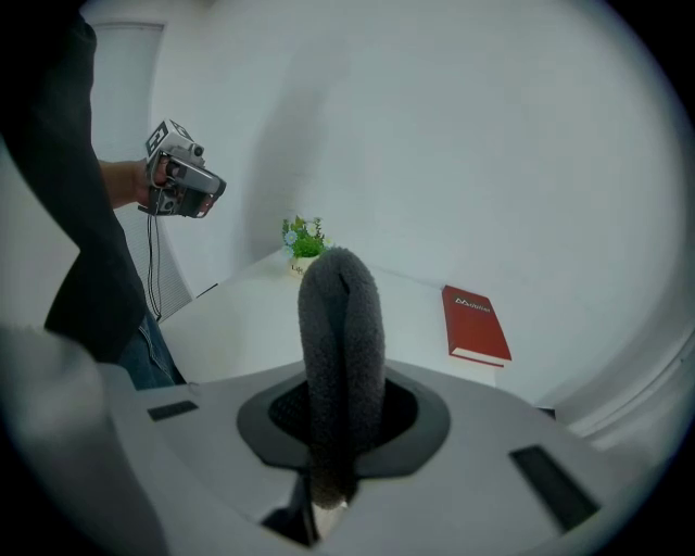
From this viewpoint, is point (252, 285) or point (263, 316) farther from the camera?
point (252, 285)

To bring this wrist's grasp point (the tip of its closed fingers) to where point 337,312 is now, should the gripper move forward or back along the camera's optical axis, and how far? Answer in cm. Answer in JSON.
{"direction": "back", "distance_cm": 3.9}

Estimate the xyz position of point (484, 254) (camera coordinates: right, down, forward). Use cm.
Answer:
(42.3, -6.7, 42.2)

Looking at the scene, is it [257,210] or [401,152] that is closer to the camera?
[401,152]

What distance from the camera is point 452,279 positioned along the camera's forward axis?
1.655 ft

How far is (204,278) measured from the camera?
1.160m

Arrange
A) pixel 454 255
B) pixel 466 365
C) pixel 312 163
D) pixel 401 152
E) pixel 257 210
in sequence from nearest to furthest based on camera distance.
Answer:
pixel 466 365 → pixel 401 152 → pixel 454 255 → pixel 312 163 → pixel 257 210

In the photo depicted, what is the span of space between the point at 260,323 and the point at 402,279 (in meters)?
0.464

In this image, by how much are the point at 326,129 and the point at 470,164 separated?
460 millimetres

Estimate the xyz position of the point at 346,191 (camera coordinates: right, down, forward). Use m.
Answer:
(-0.006, -0.289, 0.523)

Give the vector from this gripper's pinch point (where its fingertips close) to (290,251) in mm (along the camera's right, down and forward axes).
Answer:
(-152, -121, 325)

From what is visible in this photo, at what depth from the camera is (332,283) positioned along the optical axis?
0.228 feet

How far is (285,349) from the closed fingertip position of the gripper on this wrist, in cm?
26.3

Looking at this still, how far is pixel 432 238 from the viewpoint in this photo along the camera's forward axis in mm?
476

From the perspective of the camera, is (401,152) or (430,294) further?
(430,294)

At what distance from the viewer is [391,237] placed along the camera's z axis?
0.534m

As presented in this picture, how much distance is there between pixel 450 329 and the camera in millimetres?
370

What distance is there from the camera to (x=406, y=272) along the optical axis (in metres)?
0.565

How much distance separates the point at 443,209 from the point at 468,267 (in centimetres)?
20.6

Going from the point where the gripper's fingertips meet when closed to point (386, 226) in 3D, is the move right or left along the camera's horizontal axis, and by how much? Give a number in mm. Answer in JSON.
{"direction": "right", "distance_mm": 131}

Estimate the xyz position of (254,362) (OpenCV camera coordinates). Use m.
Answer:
(-0.187, 0.171, 0.279)

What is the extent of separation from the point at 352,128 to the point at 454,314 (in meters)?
0.629

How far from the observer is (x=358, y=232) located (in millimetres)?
575

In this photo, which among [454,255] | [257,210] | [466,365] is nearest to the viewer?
[466,365]

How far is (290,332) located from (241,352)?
114mm

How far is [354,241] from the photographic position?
598 mm

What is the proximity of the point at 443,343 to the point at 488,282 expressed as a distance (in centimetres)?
29.3
